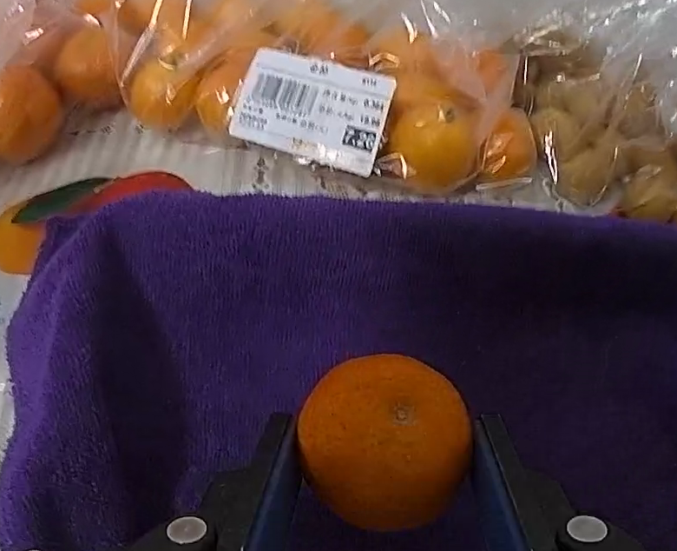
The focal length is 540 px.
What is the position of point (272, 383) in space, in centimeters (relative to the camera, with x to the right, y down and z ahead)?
(-1.9, 3.0, 14.6)

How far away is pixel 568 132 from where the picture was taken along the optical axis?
200 mm

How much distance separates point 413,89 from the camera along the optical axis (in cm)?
18.6

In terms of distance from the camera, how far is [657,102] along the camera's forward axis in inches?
7.26

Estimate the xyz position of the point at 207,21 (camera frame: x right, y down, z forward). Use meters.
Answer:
(-0.054, -0.101, 0.192)

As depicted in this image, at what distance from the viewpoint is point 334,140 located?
0.188 metres

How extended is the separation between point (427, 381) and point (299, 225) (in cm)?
5.6

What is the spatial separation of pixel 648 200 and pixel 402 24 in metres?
0.122

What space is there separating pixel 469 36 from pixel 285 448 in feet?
0.591

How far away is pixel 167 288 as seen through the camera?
0.142 meters

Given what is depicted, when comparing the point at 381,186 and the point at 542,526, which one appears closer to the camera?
the point at 542,526

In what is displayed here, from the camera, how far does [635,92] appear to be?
0.620 feet

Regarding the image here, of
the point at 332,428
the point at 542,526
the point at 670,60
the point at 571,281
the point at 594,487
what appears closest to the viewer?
the point at 542,526

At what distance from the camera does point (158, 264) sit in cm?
14.1

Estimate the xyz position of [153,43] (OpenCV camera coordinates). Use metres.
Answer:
(-0.077, -0.094, 0.195)

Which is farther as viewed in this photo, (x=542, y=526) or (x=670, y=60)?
(x=670, y=60)

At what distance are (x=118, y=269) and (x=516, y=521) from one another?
113mm

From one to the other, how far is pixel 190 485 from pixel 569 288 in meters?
0.129

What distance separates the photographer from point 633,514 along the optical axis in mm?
133

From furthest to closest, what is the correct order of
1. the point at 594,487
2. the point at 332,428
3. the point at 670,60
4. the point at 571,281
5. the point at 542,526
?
the point at 670,60 > the point at 571,281 > the point at 594,487 > the point at 332,428 > the point at 542,526

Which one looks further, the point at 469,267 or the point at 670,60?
the point at 670,60

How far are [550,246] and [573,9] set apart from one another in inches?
4.88

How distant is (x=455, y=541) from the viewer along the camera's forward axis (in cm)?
12.8
